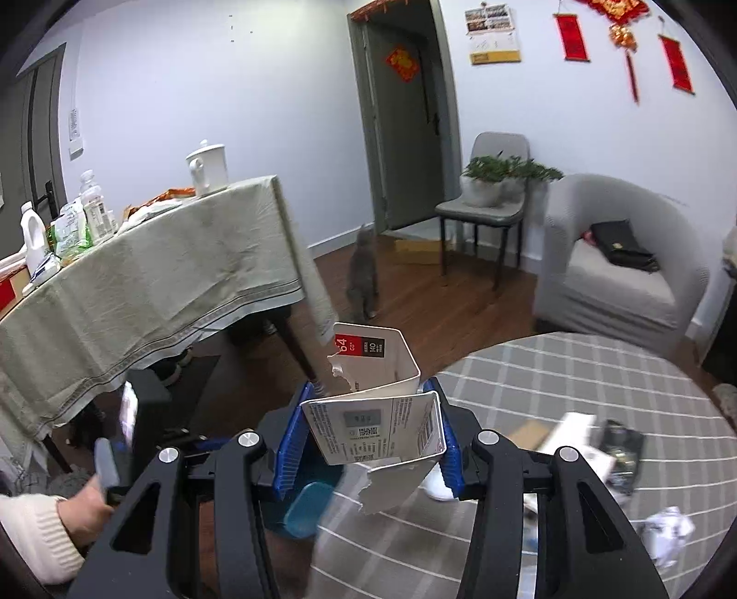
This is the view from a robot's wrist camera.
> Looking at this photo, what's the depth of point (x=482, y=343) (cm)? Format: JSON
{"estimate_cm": 108}
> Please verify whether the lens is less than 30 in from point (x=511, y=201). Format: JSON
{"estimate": false}
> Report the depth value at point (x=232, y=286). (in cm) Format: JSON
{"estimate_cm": 57}
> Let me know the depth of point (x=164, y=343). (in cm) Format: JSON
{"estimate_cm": 49}
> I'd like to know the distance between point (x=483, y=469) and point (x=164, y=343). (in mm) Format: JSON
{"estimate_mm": 629}
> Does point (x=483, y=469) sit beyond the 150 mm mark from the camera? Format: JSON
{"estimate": false}
